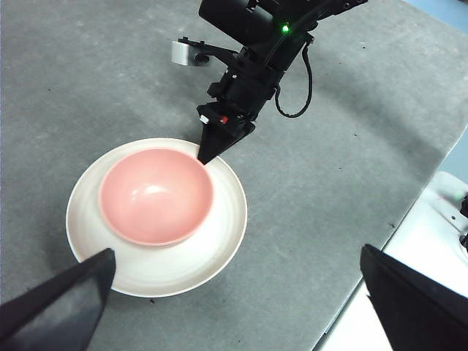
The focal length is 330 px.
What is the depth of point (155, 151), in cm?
39.6
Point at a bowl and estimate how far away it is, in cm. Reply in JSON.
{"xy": [156, 191], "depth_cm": 41.6}
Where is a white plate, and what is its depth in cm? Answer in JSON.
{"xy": [150, 270], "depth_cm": 36.0}
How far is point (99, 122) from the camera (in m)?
0.474
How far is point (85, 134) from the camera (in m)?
0.459
